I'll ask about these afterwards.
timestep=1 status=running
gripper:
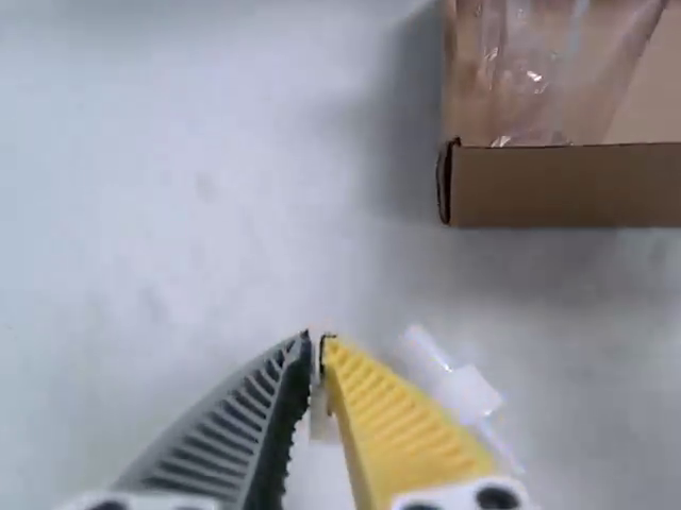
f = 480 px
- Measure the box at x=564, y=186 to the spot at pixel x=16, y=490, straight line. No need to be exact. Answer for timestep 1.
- 23 centimetres
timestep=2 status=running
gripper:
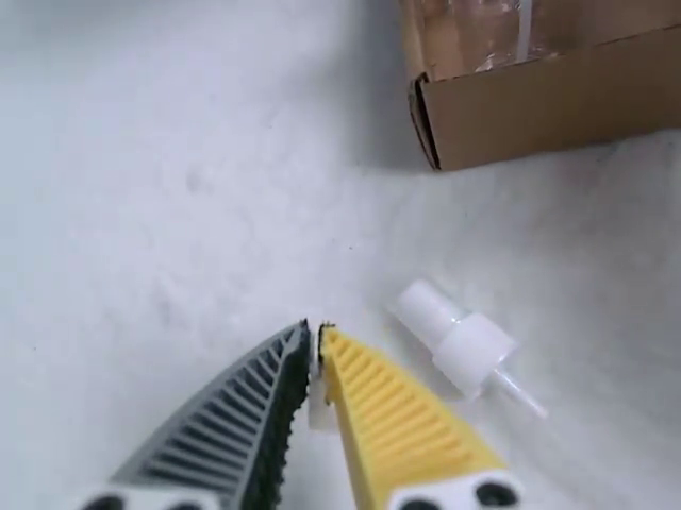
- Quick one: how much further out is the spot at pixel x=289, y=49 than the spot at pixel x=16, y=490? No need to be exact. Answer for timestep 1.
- 10 centimetres
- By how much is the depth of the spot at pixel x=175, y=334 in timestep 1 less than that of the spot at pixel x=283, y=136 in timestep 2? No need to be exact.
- 3 centimetres
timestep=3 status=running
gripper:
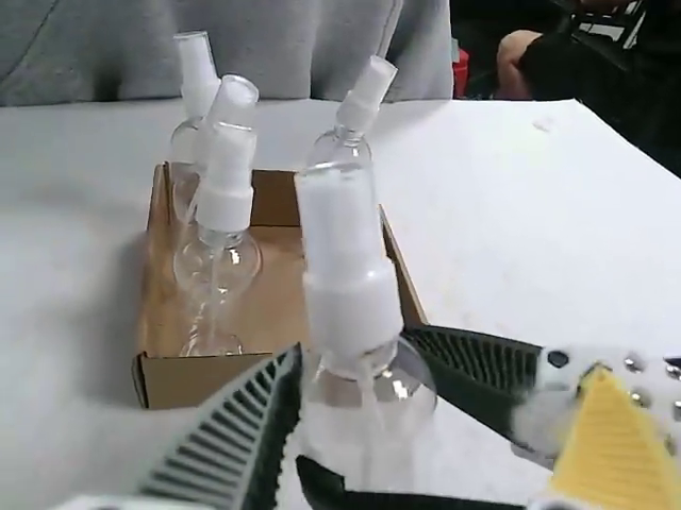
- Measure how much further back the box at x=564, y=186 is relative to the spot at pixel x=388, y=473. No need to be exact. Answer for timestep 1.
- 8 centimetres
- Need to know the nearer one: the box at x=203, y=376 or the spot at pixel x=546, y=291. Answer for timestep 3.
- the box at x=203, y=376
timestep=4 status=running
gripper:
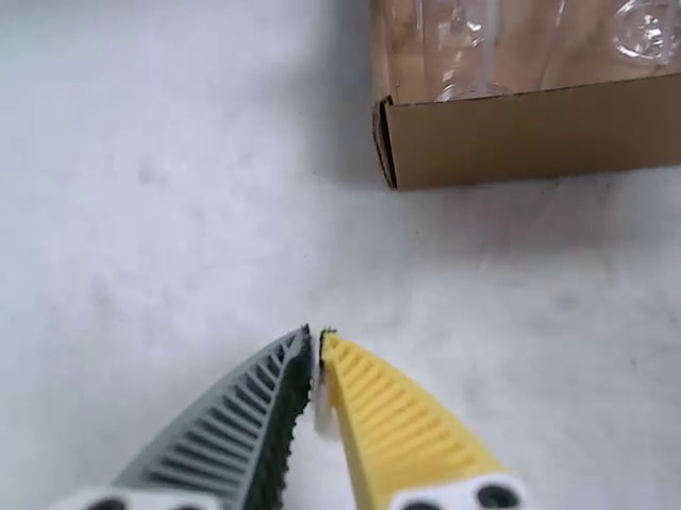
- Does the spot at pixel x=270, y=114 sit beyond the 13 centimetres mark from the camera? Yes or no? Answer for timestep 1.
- yes
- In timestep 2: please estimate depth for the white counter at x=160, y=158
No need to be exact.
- 25 centimetres
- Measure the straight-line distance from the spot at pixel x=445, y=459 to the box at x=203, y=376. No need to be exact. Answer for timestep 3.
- 14 centimetres
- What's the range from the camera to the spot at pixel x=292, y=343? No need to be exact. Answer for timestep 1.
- 12 centimetres
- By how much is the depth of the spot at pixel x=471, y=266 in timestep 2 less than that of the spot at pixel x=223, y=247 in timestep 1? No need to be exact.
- 4 centimetres
